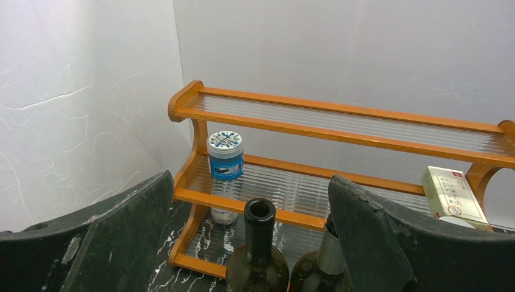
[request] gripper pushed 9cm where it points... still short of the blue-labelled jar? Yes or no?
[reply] Yes.
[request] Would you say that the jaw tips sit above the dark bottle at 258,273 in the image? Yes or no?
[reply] Yes.
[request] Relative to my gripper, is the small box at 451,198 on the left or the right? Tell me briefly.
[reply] Should be right.
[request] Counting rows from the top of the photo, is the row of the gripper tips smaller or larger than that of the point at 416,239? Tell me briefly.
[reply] The row number is smaller for the gripper tips.
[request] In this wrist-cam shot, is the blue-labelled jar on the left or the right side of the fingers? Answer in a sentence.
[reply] Pretty sure it's left.
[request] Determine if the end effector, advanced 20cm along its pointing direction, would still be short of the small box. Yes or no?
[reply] No.
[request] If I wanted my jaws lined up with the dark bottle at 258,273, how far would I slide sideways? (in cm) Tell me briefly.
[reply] Probably 0.8cm to the right.
